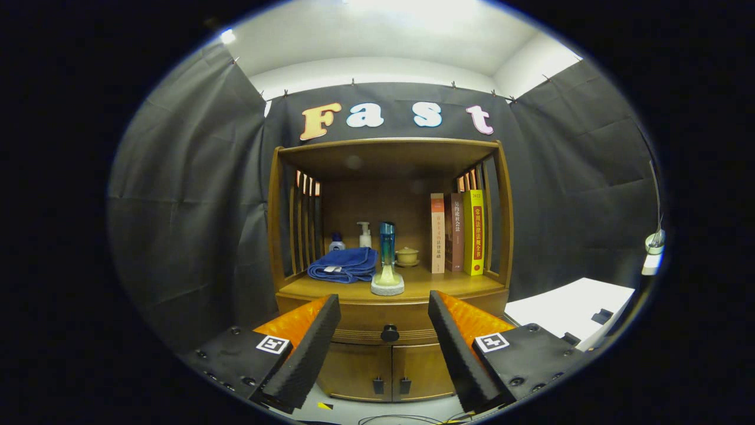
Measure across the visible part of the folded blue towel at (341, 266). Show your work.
Actual span ≈ 20.5 cm
Edges: (307, 268), (376, 264)
Span in pixels = sqrt((376 - 307)^2 + (268 - 264)^2) = 69 px
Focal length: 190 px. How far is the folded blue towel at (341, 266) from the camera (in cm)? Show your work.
Depth = focal length * actual span / span in pixels = 190 * 20.5 / 69 = 56.4 cm
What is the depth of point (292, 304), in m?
0.388
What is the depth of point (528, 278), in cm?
101.6
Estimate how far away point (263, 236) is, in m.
1.023
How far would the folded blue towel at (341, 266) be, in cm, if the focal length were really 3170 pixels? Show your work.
Depth = focal length * actual span / span in pixels = 3170 * 20.5 / 69 = 941.8 cm
